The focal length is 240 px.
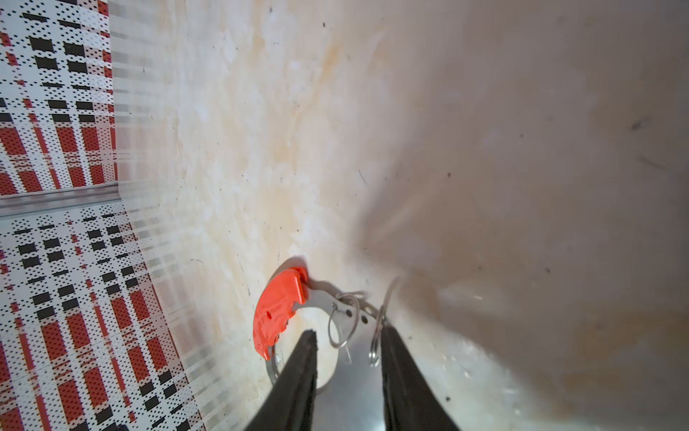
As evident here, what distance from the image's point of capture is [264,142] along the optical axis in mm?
149

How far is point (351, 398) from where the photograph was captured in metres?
0.146

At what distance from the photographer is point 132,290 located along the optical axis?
0.593 meters

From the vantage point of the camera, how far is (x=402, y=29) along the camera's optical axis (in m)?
0.082

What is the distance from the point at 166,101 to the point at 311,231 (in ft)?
0.760

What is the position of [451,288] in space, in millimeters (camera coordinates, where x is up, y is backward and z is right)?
(-27, -90, 38)

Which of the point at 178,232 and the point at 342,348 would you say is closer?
the point at 342,348

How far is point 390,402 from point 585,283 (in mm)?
68

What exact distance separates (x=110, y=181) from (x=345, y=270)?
803 millimetres

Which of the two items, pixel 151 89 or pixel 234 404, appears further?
pixel 234 404

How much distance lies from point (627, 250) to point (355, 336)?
11.1 cm

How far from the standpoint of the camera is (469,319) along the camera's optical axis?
0.088 meters

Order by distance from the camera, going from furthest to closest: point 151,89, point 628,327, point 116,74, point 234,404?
point 116,74, point 234,404, point 151,89, point 628,327

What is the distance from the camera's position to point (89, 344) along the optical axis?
515 millimetres

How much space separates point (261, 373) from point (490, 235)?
0.818 ft

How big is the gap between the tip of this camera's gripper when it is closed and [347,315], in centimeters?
3.7

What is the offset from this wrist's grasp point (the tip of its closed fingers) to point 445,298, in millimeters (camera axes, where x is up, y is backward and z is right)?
(19, 2, 38)

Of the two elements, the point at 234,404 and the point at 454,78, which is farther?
the point at 234,404

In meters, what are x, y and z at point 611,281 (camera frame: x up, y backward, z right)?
(-0.017, -0.062, 0.067)

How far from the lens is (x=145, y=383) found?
536 mm

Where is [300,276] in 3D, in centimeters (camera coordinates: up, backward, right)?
(-3.8, -14.8, -3.0)

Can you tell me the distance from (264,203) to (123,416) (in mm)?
664

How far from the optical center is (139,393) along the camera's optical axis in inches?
20.64

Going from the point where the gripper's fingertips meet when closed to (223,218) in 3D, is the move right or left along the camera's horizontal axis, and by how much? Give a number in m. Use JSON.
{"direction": "left", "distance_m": 0.112}

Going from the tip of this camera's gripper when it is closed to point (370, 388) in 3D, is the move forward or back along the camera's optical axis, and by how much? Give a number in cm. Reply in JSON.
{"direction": "forward", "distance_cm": 3.8}

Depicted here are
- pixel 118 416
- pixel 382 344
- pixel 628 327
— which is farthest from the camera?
pixel 118 416

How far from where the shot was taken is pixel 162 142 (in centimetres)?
28.6
